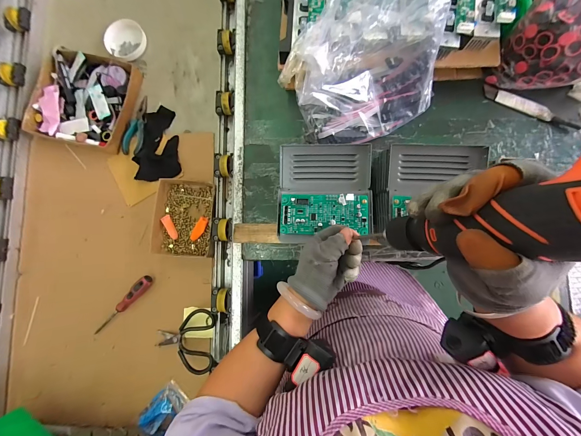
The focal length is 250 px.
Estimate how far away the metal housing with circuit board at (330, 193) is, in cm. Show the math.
Edges: (302, 144), (302, 243)
Physical span parallel to the image plane: about 16.3 cm
Span in pixels = 243 - 144 = 99 px
Depth = focal length * physical span / span in pixels = 250 * 16.3 / 99 = 41.2 cm
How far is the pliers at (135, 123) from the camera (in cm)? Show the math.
Edges: (142, 98), (128, 154)
Physical span parallel to the image plane: about 14.2 cm
Span in pixels = sqrt((142 - 128)^2 + (154 - 98)^2) = 58 px
Depth = focal length * physical span / span in pixels = 250 * 14.2 / 58 = 61.2 cm
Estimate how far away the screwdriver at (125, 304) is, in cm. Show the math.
Edges: (151, 276), (94, 334)
Physical span parallel to the image plane: about 18.4 cm
Span in pixels = sqrt((151 - 94)^2 + (334 - 276)^2) = 81 px
Depth = focal length * physical span / span in pixels = 250 * 18.4 / 81 = 56.8 cm
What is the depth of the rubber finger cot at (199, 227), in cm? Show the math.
Edges: (205, 217), (192, 241)
Physical span parallel to the image plane: about 6.4 cm
Span in pixels = sqrt((205 - 192)^2 + (241 - 217)^2) = 27 px
Depth = focal length * physical span / span in pixels = 250 * 6.4 / 27 = 59.3 cm
